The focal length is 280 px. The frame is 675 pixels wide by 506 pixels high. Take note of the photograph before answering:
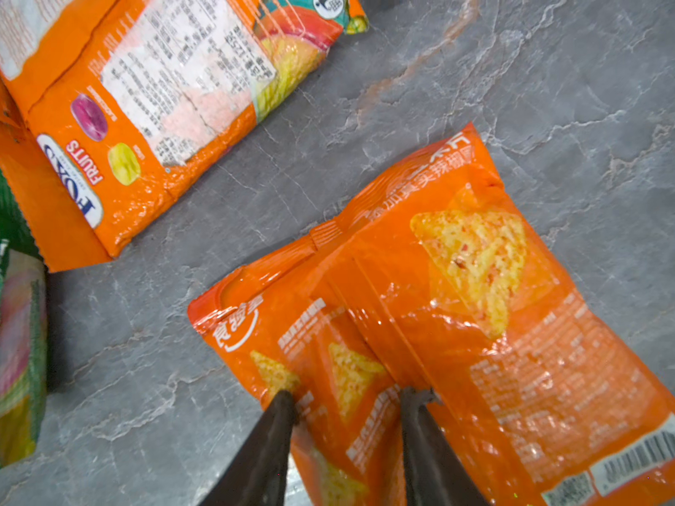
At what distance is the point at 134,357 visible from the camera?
0.428ft

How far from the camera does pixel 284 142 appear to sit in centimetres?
13.2

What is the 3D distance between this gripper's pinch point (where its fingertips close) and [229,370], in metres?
0.06

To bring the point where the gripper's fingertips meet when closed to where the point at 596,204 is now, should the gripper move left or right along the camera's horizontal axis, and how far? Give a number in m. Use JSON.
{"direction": "right", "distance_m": 0.107}

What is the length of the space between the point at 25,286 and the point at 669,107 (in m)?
0.28

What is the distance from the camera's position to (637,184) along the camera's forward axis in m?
0.12

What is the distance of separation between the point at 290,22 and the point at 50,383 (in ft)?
0.58

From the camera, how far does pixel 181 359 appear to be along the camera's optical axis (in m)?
0.13

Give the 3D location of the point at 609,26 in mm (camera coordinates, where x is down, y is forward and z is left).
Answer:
(-96, 123, -123)

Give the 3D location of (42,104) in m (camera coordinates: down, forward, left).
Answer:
(-0.058, 0.120, 0.122)

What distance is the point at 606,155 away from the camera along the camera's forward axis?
4.65 inches

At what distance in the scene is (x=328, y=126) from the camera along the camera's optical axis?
0.430 feet

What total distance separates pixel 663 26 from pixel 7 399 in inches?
12.05

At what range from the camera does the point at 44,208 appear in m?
0.12

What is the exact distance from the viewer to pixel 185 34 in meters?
0.11

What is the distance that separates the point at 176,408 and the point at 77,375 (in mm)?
49

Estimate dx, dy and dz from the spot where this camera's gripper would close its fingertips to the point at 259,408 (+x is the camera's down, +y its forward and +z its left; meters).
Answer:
(0.014, 0.027, 0.034)

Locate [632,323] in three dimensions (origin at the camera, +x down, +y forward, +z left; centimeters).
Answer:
(2.6, 11.2, -11.8)

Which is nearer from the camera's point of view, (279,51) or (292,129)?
(279,51)

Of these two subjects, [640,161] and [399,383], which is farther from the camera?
[640,161]

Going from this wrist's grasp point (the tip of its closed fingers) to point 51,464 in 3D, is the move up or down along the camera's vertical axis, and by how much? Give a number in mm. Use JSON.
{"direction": "down", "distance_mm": 38}

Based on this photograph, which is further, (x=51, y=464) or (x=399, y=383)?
(x=51, y=464)

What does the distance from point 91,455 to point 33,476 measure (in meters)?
0.03

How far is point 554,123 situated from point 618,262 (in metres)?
0.06

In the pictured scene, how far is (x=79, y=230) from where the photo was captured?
0.400 ft
